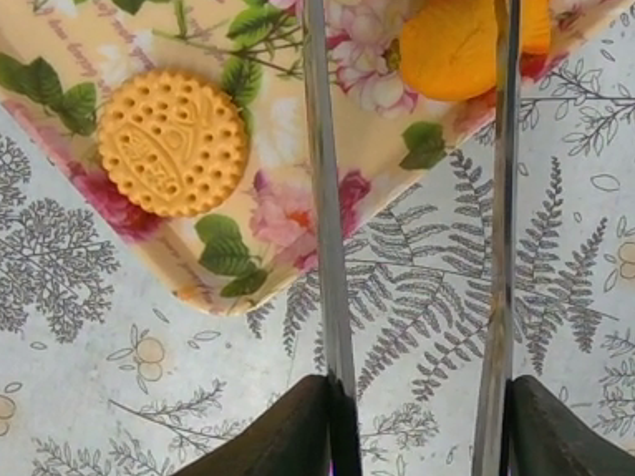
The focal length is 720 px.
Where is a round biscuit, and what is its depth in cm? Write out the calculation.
Location: (174, 141)
Endpoints: (117, 87), (227, 198)
Span in the image = √((227 - 117)² + (198 - 87)²) = 156 px
Real span ≈ 4.9 cm
Distance = focal length · real span / span in the image = 720 · 4.9 / 156 = 22.6 cm
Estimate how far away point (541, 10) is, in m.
0.22
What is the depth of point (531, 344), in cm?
26.4
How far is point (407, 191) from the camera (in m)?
0.25
